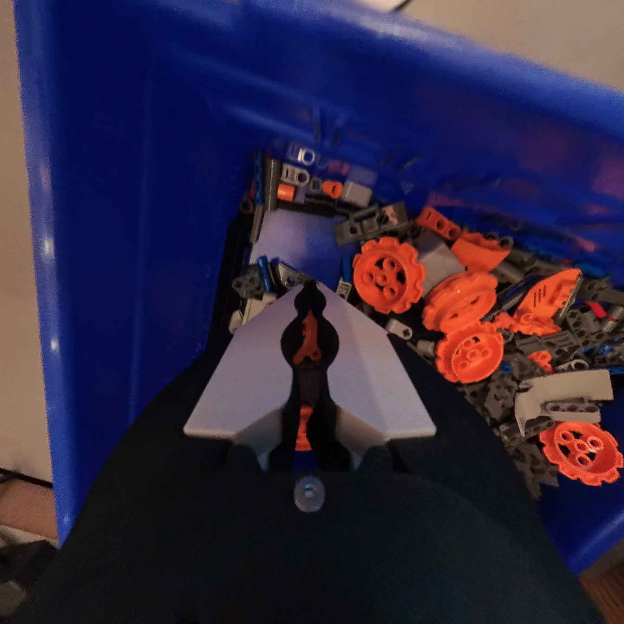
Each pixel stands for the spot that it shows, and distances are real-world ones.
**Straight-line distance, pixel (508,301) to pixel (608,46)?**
~12.0 centimeters

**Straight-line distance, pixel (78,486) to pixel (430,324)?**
~16.1 centimeters

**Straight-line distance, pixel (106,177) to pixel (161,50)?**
~3.3 centimeters

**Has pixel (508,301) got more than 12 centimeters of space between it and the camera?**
yes

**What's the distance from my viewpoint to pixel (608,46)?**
11.8 centimeters.

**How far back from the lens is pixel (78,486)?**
8.8 centimeters or so.

